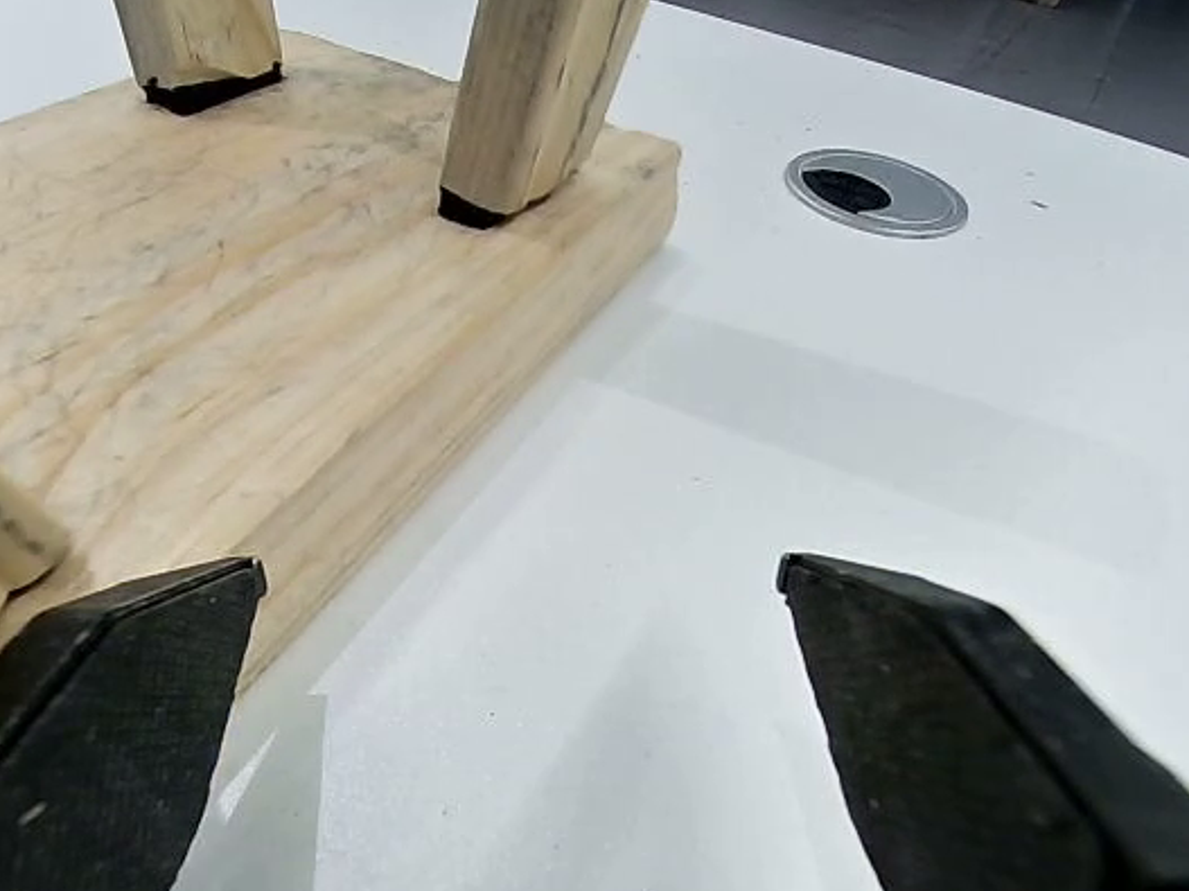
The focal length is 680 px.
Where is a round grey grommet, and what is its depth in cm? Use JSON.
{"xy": [876, 192], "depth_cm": 22.5}
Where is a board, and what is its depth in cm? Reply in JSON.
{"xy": [213, 328], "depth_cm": 12.6}
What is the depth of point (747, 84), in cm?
27.4
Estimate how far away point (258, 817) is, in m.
0.102
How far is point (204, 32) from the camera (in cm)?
18.0
